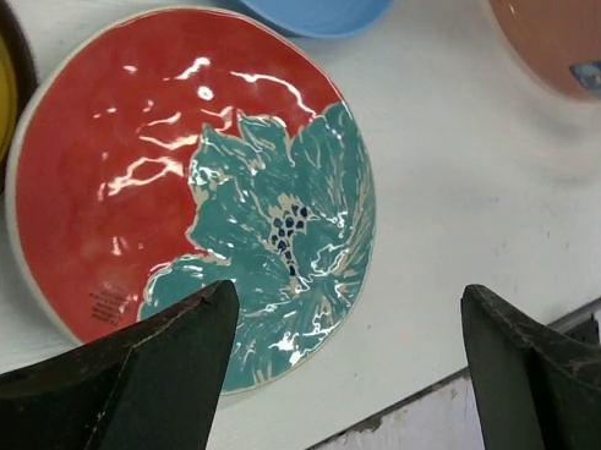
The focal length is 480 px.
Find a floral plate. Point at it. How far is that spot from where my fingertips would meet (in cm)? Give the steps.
Where the fingertips would meet: pixel (346, 293), depth ~ 14.9 cm
Floral plate: pixel (190, 155), depth ~ 26.9 cm
Forward = object depth - fingertip depth = 26.9 - 14.9 = 12.0 cm
Right of the fingertips ~ -9.2 cm
Down from the fingertips ~ -6.4 cm
Straight-line distance = sqrt(forward**2 + right**2 + down**2) = sqrt(12.0**2 + (-9.2)**2 + (-6.4)**2) = 16.4 cm
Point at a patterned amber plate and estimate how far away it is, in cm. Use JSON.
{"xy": [7, 62], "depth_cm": 21.1}
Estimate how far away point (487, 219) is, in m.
0.482
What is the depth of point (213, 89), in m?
0.275
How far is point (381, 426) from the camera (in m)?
0.378
